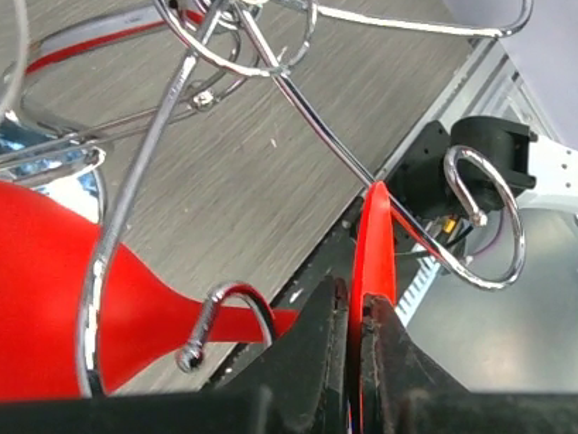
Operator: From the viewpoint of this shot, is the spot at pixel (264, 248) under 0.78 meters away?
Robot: Yes
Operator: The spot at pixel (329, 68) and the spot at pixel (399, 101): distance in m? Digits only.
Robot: 0.100
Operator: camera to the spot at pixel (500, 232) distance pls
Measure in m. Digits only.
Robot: 0.724
